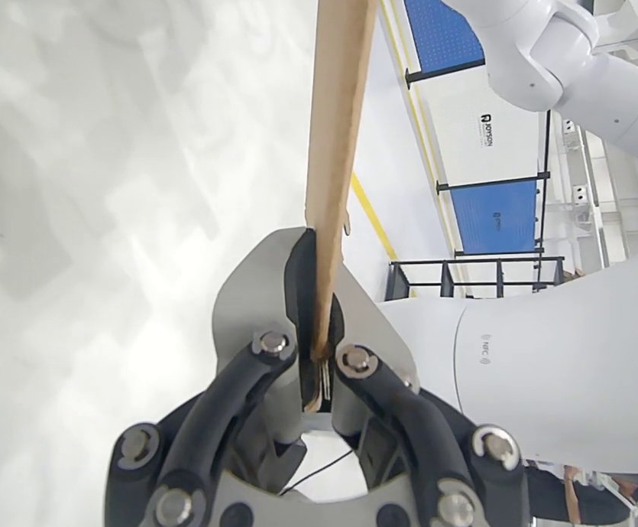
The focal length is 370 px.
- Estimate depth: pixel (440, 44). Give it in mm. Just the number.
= 2920
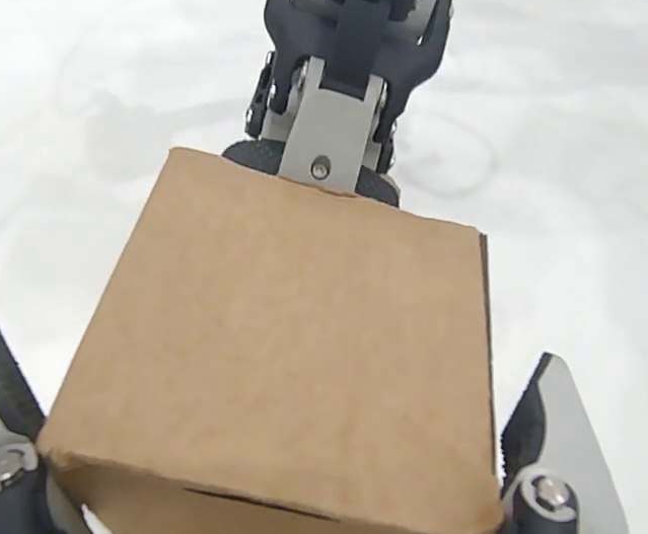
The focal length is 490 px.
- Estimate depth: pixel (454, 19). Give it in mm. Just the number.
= 384
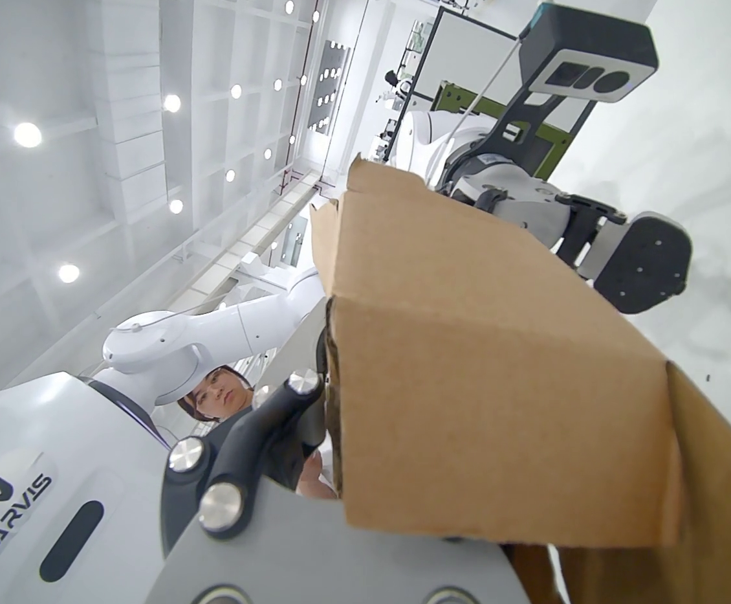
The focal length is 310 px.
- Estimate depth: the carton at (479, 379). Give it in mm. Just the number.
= 61
